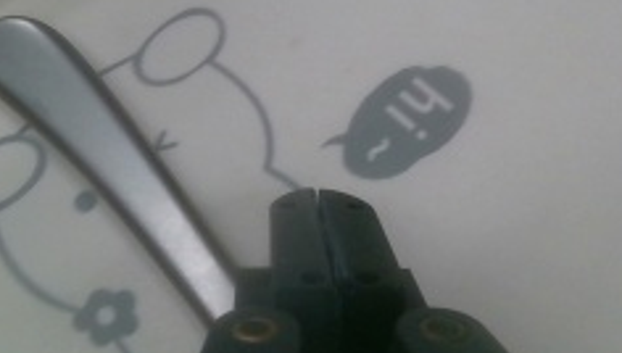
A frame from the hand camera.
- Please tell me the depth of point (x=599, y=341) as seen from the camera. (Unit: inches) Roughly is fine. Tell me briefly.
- Depth: 4 in.
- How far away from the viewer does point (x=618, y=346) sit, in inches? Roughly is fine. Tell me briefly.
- It's roughly 4 in from the lens.
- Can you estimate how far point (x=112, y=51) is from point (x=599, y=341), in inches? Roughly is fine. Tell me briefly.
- Roughly 4 in.
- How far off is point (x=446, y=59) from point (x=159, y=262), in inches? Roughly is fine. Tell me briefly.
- It's about 3 in.
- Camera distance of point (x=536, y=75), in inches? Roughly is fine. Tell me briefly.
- Roughly 5 in from the viewpoint.
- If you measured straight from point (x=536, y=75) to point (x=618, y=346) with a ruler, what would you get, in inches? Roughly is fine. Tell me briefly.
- 2 in
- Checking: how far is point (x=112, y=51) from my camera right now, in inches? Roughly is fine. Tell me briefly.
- It's roughly 5 in from the lens.
